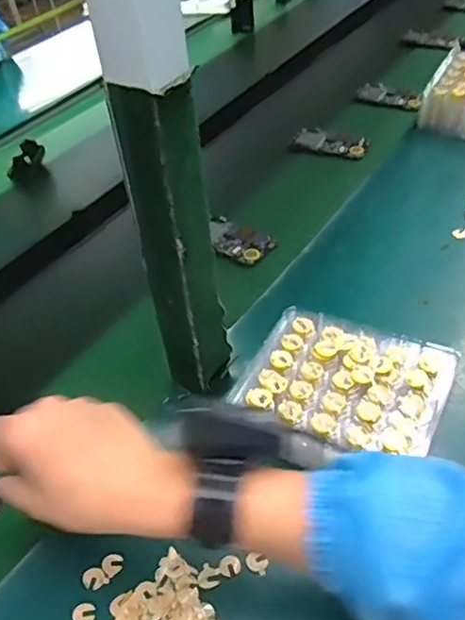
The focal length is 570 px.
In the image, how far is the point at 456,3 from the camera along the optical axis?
139.1 centimetres

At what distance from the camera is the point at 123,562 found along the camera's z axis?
45.2cm

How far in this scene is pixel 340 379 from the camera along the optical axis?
511 mm

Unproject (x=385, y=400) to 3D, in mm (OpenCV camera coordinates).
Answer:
(134, 80, 496)

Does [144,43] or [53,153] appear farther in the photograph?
[53,153]

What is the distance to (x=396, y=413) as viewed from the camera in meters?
0.481

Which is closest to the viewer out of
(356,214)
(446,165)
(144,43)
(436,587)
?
(436,587)

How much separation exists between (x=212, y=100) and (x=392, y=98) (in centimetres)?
55.3

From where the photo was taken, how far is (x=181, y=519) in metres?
0.341

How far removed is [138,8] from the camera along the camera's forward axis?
13.33 inches

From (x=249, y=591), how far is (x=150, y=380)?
12.25 inches

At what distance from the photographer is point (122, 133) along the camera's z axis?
39.7 centimetres

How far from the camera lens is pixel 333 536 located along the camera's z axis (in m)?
0.326

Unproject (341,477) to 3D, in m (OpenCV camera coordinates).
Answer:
(0.069, 0.106, 0.351)

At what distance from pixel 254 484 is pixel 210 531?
0.040 meters

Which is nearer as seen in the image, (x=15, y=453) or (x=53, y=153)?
(x=15, y=453)

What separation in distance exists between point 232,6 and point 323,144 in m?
0.575

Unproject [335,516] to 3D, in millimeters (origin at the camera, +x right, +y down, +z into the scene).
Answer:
(62, 124, 330)

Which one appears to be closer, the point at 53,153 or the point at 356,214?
the point at 356,214

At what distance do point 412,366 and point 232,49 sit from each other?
3.663 ft

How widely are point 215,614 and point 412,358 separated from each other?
0.922 feet

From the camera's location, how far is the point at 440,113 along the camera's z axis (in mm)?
935

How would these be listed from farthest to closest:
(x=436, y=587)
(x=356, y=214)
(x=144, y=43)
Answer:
(x=356, y=214) > (x=144, y=43) > (x=436, y=587)
